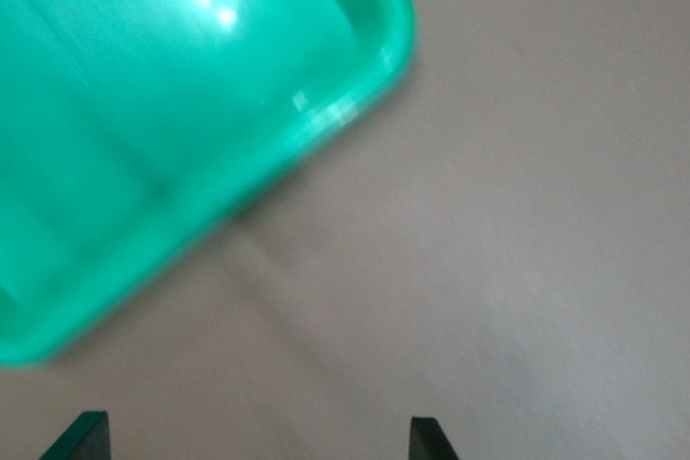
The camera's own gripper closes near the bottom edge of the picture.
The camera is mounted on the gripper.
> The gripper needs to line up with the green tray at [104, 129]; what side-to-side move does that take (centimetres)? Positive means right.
-7.6
